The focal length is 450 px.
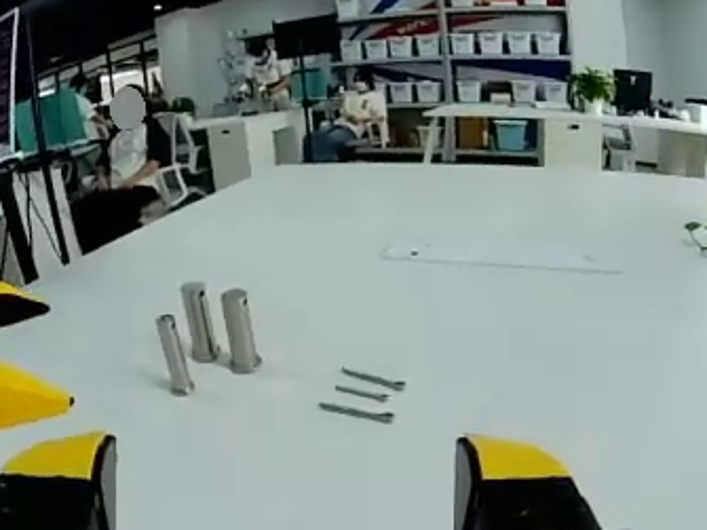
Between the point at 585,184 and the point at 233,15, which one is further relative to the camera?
the point at 233,15

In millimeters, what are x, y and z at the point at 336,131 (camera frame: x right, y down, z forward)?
(-138, -1290, 4235)

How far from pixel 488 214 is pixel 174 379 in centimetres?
54.3

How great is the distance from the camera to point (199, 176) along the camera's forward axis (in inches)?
147.86

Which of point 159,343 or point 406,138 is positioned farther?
point 406,138

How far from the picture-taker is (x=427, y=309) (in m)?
0.417

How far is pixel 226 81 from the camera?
5569mm

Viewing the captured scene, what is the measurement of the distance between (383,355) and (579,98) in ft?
11.006

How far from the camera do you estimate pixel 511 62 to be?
4.598 m

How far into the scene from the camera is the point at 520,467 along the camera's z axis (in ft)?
0.413

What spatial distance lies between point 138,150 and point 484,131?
3.786 metres

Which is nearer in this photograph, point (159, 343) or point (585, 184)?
point (159, 343)

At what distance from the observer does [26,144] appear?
1455 millimetres

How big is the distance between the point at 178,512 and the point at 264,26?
617.9cm

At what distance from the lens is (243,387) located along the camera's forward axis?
31.6 cm

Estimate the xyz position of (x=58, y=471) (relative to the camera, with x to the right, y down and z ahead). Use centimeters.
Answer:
(-8.3, 6.4, 10.1)

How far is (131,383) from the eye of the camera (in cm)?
31.5

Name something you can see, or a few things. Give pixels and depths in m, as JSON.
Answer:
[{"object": "metal pins", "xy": [203, 328], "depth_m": 0.340}]
